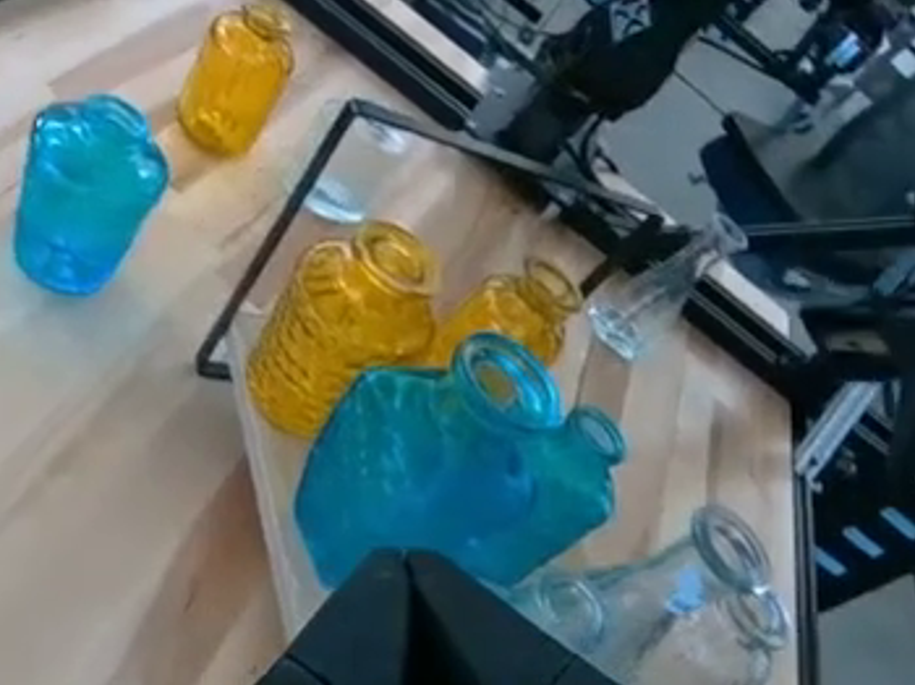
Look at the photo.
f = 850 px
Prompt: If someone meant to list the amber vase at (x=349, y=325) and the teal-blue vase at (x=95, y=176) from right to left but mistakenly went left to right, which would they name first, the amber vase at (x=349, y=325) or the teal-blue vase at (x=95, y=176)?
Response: the teal-blue vase

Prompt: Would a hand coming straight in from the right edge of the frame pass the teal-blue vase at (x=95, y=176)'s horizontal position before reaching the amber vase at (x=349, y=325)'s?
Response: no

